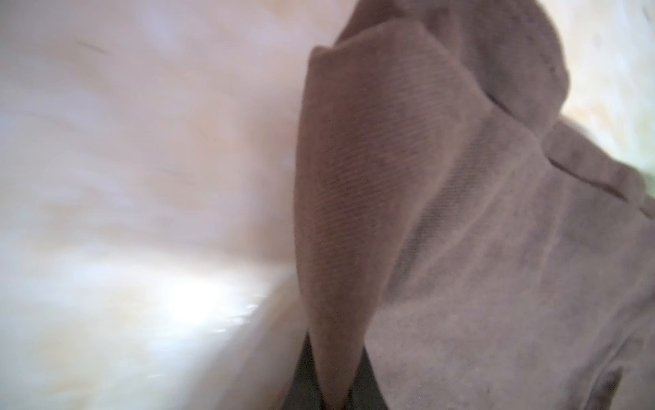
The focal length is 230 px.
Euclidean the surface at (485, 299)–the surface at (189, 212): 147 mm
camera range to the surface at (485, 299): 115 mm
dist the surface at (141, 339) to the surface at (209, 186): 76 mm
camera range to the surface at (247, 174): 107 mm
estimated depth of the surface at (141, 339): 108 mm
